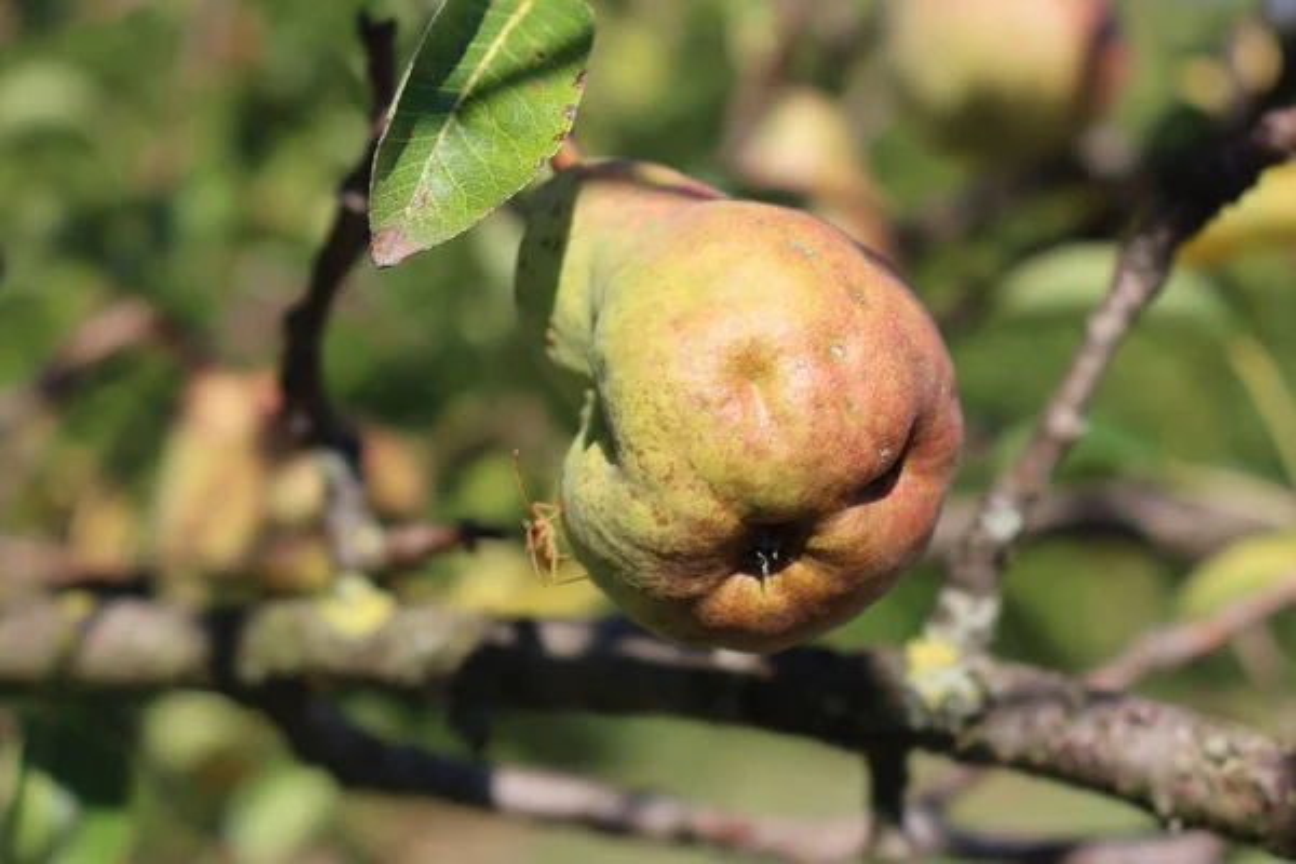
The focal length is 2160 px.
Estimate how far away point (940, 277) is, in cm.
58.7
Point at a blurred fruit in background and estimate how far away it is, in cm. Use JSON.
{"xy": [817, 165], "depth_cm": 59.1}
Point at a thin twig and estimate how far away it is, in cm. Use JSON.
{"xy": [335, 268], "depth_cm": 35.0}
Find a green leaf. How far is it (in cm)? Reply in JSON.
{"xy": [1091, 284], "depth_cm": 49.6}
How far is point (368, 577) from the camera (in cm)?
38.8
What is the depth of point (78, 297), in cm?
54.3
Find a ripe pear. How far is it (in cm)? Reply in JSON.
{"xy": [733, 407], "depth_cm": 30.0}
